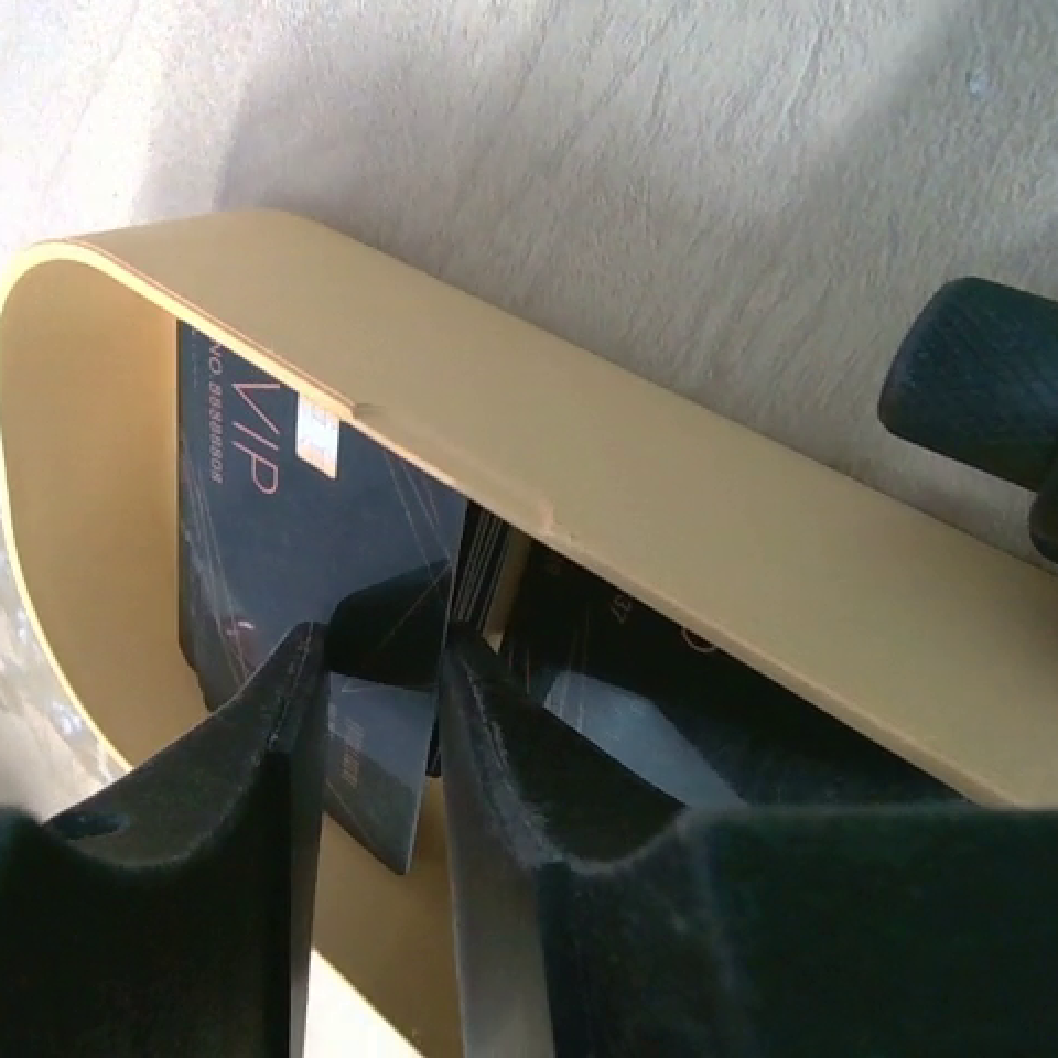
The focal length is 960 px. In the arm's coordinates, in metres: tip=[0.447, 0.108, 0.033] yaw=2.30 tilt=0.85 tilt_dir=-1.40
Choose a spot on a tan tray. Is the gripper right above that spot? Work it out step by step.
Tan tray: pixel (931, 638)
Going straight down, the gripper lands at: (384, 642)
Gap right in the image ≈ 0.074 m
Gap up in the image ≈ 0.039 m
Image right, in the arm's axes = (cos(yaw), sin(yaw)) = (cos(2.30), sin(2.30)) = (-0.666, 0.746)
Image up, in the arm's axes = (-sin(yaw), cos(yaw)) = (-0.746, -0.666)
Move = gap right × image right + gap up × image up = 0.074 × (-0.666, 0.746) + 0.039 × (-0.746, -0.666) = (-0.078, 0.029) m
Goal = tip + move = (0.447, 0.108) + (-0.078, 0.029) = (0.369, 0.137) m
Length of the move = √((-0.078)² + 0.029²) = 0.083 m
Lined up (within 0.02 m)? 0.083 ≥ 0.02, so no
